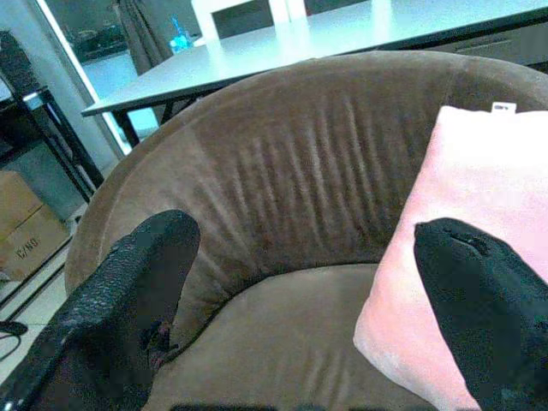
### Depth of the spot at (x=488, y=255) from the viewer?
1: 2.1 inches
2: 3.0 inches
2: 3.0 inches

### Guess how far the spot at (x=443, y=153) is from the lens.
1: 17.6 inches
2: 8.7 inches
1: 17.6 inches

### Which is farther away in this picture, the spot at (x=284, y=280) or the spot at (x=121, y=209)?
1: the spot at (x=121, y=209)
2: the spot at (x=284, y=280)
2: the spot at (x=284, y=280)

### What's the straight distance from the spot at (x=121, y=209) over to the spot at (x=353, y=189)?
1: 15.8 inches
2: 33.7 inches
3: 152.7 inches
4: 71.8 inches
1: 15.8 inches

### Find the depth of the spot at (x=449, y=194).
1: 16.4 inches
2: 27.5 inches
1: 16.4 inches

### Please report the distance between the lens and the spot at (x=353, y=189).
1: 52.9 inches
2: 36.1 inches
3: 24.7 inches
3: 24.7 inches

